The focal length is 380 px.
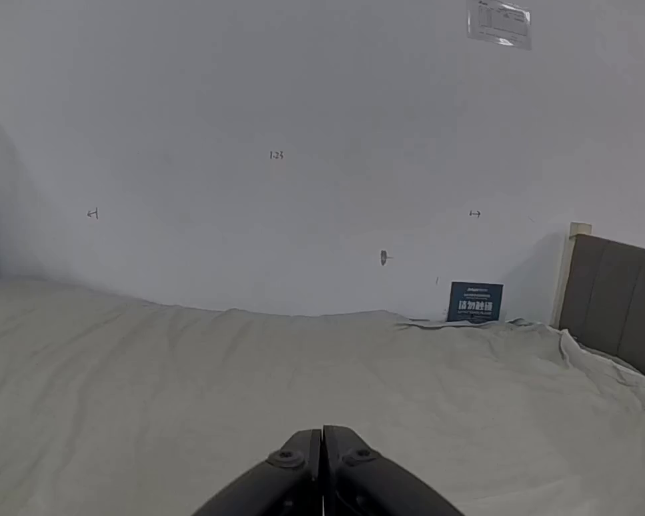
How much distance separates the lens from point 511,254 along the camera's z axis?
1095 mm

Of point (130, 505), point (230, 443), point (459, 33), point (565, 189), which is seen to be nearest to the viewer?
point (130, 505)

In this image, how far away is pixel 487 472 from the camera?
1.420ft

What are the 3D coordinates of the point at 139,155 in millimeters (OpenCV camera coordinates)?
(-585, -330, 1101)

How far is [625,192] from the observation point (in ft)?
3.389

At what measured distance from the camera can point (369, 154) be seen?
106.8cm

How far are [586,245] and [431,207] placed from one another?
0.476 metres

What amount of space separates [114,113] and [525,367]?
1.386 meters

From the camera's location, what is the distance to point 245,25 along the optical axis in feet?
3.326

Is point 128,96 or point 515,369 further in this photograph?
point 128,96

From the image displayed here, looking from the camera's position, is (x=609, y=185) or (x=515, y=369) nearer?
(x=515, y=369)

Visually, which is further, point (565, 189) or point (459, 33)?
point (565, 189)

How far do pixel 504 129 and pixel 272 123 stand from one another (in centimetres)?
70.2

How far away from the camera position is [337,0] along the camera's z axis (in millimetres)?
987

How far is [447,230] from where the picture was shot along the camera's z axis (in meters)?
1.094

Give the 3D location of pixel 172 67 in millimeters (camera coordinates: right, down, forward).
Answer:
(-475, -606, 1047)

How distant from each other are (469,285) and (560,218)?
1.248ft

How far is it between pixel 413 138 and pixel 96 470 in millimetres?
1072

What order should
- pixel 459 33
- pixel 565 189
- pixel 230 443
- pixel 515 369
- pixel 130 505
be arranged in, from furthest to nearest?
pixel 565 189
pixel 459 33
pixel 515 369
pixel 230 443
pixel 130 505

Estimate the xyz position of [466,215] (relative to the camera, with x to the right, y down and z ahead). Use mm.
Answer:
(433, -129, 1084)

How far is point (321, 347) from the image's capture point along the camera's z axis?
0.855m

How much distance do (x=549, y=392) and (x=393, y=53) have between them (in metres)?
0.981

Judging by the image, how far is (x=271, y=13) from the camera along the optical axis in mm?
1003
